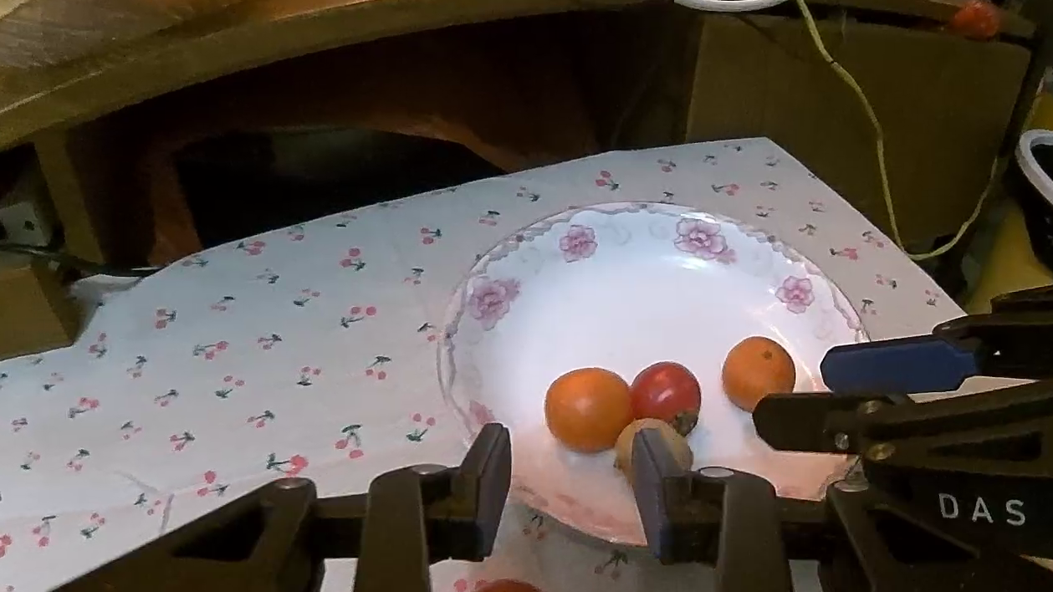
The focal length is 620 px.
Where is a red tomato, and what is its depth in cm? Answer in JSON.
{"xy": [666, 391], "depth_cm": 23.6}
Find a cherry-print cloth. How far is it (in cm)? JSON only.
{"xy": [233, 352], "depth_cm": 27.6}
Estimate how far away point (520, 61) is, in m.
0.469
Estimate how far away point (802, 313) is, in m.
0.284
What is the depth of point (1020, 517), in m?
0.088
